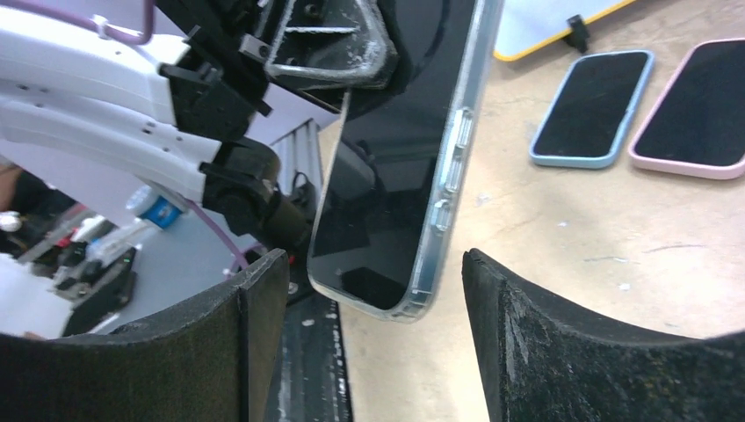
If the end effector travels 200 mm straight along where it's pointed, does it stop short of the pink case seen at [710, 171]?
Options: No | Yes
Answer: No
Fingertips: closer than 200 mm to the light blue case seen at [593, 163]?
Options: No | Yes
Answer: No
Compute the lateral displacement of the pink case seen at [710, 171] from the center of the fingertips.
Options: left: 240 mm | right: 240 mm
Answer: right: 240 mm
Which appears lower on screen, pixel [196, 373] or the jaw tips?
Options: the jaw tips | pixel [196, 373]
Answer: pixel [196, 373]
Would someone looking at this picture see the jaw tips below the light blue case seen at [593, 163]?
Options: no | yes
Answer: yes
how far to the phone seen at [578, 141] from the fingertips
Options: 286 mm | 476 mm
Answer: 286 mm
